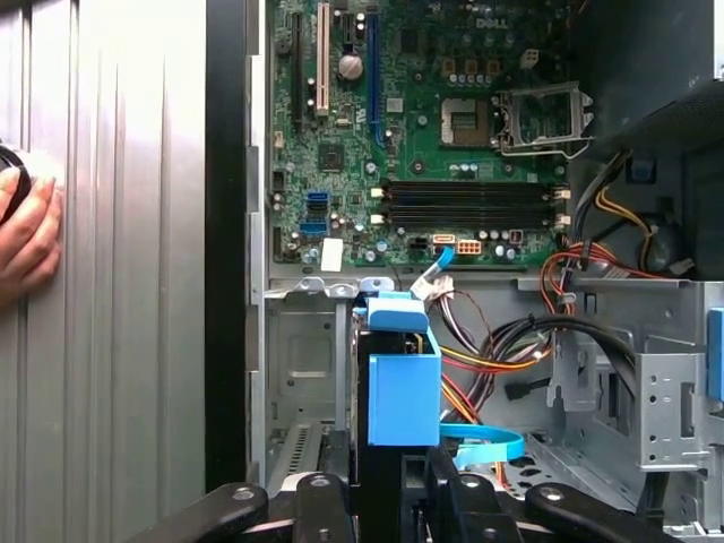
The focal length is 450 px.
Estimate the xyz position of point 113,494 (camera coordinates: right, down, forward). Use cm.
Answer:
(-21.4, 18.7, 38.1)

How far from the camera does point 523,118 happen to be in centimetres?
36.6

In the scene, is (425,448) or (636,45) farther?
(636,45)

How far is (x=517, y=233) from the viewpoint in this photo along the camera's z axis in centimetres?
36.7

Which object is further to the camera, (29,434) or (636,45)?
(29,434)

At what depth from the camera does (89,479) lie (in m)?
0.380

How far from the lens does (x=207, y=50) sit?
0.680ft

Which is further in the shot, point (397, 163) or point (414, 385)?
point (397, 163)

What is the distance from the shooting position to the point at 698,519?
0.231 metres

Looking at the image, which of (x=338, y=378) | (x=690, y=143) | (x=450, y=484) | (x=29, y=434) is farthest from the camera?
(x=29, y=434)

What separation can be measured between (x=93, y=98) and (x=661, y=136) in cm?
45.5

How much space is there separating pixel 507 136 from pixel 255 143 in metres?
0.233

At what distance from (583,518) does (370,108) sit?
331 mm

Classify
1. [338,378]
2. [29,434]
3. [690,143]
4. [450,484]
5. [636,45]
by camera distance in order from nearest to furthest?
[450,484] → [338,378] → [636,45] → [690,143] → [29,434]

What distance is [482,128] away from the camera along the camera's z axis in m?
0.368

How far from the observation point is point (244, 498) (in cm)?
10.0

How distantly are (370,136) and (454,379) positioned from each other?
0.215 meters

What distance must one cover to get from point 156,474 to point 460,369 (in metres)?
0.277

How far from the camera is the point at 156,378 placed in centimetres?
38.2

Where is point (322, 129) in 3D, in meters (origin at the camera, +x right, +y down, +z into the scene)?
(-0.032, -0.121, 0.365)

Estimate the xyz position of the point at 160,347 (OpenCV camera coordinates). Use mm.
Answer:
(-173, 60, 382)

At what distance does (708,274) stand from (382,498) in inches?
14.13

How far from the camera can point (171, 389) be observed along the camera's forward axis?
15.04 inches
